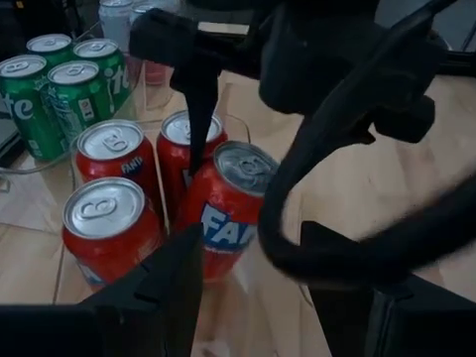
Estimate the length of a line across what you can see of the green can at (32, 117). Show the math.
True span: about 12.6 cm
Opposite edges: (17, 57), (43, 160)
Apparent span = sqrt((43 - 17)^2 + (160 - 57)^2) = 106 px
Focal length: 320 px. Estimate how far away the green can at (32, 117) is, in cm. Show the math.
Depth = focal length * true span / apparent span = 320 * 12.6 / 106 = 38.0 cm
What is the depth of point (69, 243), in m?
0.211
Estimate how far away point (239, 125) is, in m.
0.501
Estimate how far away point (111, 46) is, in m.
0.409
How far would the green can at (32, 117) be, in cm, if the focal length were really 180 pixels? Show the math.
Depth = focal length * true span / apparent span = 180 * 12.6 / 106 = 21.4 cm
